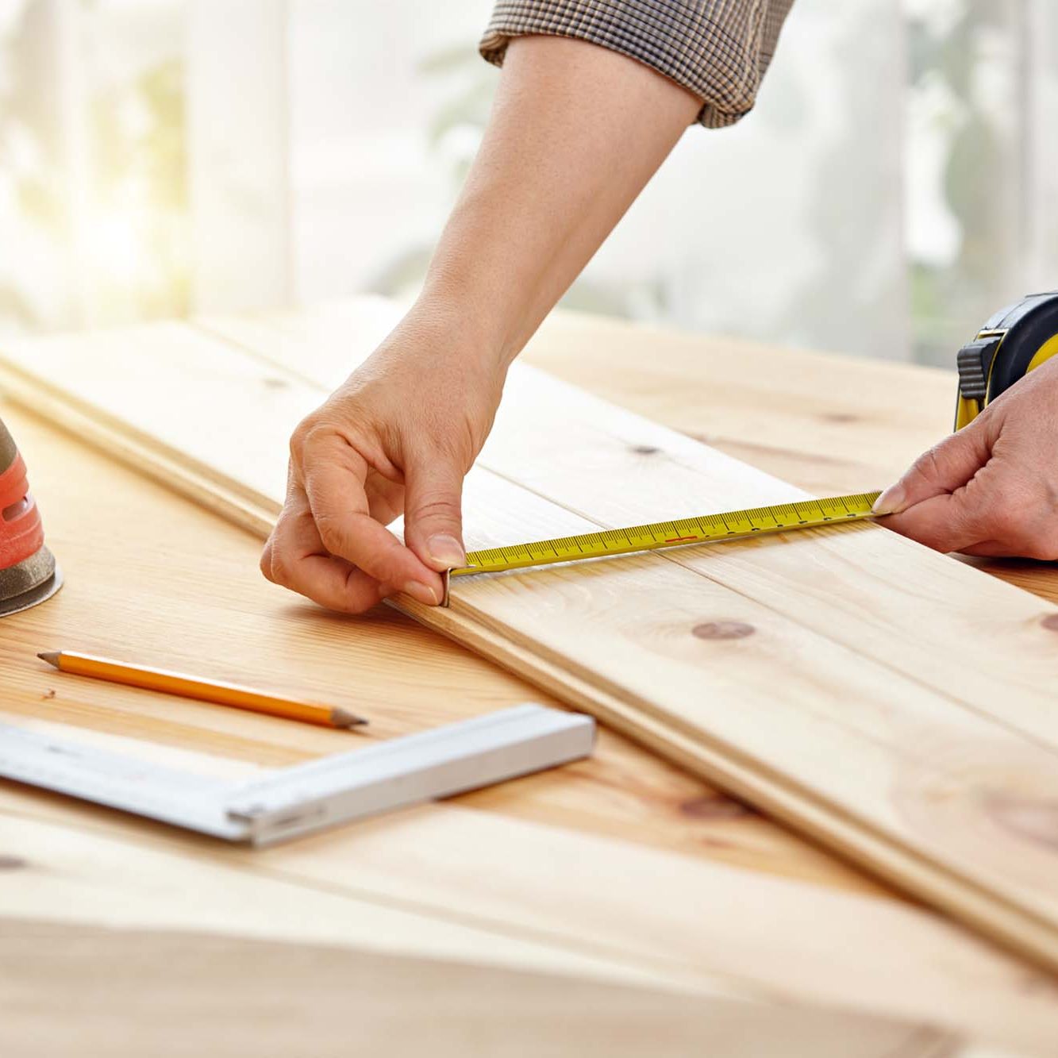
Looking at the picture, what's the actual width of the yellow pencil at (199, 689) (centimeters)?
0.8 cm

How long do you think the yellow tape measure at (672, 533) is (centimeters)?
21.2 cm

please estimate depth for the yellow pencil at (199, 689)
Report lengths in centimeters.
95.9 cm

